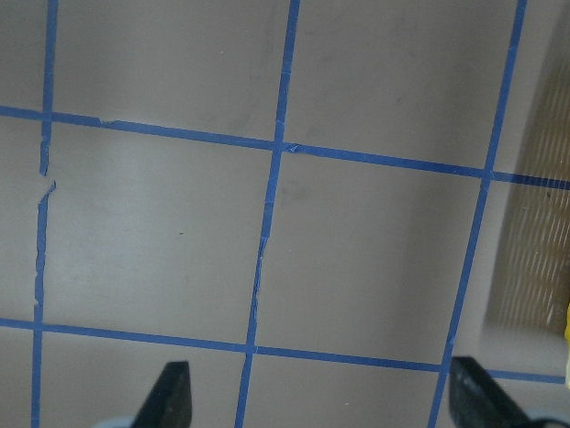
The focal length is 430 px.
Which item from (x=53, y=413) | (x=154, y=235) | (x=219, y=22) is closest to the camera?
(x=219, y=22)

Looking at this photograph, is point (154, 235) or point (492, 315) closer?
point (154, 235)

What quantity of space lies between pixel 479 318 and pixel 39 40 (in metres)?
0.572

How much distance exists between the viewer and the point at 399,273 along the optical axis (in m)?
0.492

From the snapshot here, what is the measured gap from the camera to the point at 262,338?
500 millimetres

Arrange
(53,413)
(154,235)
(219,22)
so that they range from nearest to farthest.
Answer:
(219,22) < (154,235) < (53,413)

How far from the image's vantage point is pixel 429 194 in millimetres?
477

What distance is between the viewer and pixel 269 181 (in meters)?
0.468

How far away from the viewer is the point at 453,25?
0.446m

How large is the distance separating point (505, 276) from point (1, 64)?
59.8 centimetres

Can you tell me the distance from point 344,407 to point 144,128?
402 millimetres

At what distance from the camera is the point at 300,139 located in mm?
461

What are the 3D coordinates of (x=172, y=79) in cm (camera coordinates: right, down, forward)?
(-11.8, -14.0, 44.5)

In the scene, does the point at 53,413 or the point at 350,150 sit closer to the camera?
the point at 350,150

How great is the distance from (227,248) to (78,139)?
0.643 feet

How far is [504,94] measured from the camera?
46.1cm

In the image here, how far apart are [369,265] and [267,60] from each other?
0.827ft

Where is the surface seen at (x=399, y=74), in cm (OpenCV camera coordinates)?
(12.2, -14.8, 45.3)

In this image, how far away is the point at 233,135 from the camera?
0.457 meters

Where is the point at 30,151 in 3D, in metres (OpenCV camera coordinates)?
(-0.270, -0.067, 0.451)

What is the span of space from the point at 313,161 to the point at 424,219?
143 mm

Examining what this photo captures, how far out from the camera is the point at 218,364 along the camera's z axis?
504mm

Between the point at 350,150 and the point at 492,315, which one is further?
the point at 492,315
